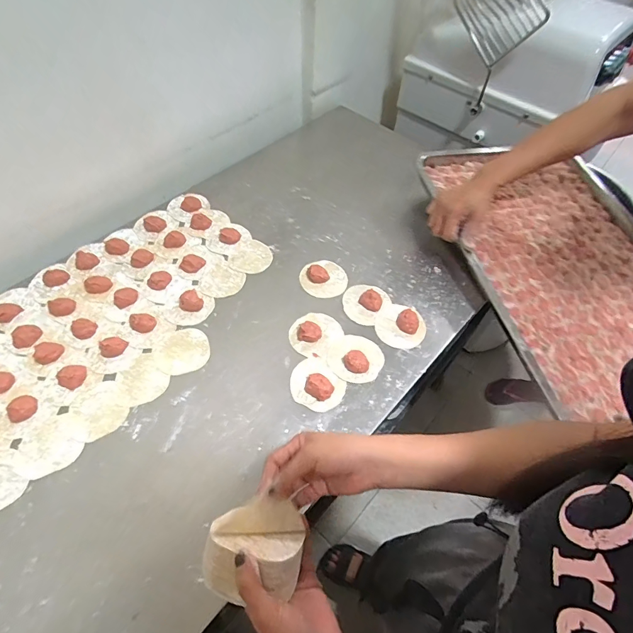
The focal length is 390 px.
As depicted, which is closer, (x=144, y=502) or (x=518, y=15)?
(x=144, y=502)

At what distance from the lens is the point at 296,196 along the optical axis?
80.4cm

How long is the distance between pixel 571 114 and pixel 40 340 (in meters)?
0.917

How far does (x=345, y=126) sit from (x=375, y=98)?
0.172m

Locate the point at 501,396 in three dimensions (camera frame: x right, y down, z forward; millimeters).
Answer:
(666, 286, 1387)

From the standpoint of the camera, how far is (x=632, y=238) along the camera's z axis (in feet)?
2.387

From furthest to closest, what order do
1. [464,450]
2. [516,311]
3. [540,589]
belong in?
[516,311] → [464,450] → [540,589]

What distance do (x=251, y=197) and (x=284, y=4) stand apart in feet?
1.274

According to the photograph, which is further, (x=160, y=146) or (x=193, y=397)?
(x=160, y=146)

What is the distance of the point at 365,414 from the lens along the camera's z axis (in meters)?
0.547

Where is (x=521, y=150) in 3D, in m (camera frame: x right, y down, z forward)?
(0.336, -0.273, 0.633)

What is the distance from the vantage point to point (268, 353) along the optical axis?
1.961 feet

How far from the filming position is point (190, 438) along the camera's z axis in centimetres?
52.4

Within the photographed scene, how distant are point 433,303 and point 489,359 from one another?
917 millimetres

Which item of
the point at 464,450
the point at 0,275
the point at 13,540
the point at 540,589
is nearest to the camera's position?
the point at 540,589

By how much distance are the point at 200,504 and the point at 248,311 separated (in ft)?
0.966

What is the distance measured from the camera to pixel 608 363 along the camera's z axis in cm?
59.0

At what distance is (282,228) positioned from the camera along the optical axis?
753mm

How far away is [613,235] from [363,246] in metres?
0.470

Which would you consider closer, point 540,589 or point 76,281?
point 540,589

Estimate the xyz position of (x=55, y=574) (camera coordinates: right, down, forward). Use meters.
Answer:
(-0.289, 0.285, 0.427)

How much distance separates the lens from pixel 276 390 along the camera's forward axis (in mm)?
558

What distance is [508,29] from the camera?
0.801 metres
